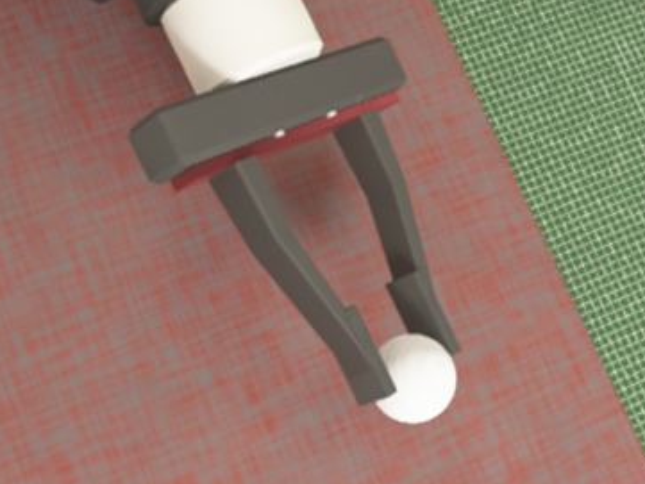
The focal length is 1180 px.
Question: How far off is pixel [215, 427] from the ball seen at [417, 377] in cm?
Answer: ~13.6 cm

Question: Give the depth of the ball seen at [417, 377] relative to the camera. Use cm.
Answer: The ball seen at [417, 377] sits about 51.9 cm away.

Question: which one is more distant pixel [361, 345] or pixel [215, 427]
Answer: The farther one is pixel [215, 427].

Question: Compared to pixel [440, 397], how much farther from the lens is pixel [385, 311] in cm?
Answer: Estimated 11.1 cm.

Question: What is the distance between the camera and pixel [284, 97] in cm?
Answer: Depth: 52.4 cm.

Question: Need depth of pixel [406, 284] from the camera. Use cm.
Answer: Close to 55.0 cm.

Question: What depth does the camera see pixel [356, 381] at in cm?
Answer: The camera is 52.4 cm from pixel [356, 381].

